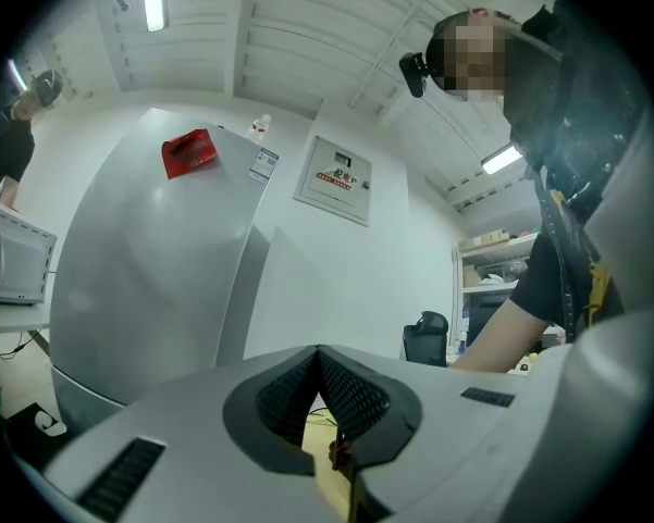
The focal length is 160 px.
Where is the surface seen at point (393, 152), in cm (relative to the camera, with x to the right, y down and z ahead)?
(61.9, -100.6, 130.6)

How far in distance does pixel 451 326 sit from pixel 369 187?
1.748 metres

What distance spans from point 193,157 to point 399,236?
1171 mm

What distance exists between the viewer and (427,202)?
68.89 inches

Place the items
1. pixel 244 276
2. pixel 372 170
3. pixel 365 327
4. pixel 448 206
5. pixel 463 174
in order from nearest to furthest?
pixel 244 276 < pixel 365 327 < pixel 372 170 < pixel 463 174 < pixel 448 206

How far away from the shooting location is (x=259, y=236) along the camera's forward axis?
792 mm

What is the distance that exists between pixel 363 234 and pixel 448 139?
5.503 ft

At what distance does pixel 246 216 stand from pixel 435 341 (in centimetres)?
143.6

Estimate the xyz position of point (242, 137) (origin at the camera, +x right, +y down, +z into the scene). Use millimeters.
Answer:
(-269, -400, 416)

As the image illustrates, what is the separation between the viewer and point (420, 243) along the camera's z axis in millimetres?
1514

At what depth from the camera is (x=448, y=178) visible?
184.9 cm

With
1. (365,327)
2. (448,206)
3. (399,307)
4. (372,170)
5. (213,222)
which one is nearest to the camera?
(213,222)

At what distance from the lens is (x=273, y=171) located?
0.472 metres

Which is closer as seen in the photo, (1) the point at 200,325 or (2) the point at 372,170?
(1) the point at 200,325

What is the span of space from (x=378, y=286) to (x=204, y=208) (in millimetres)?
901

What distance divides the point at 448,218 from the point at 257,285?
2448 millimetres

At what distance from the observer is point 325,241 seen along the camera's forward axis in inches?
33.72

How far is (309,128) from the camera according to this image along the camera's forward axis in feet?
4.107

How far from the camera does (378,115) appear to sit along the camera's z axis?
1298 mm

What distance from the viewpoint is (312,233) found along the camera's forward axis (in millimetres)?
836

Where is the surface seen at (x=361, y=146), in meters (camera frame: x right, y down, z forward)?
(0.281, -0.914, 1.136)

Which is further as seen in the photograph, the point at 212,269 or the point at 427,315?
the point at 427,315
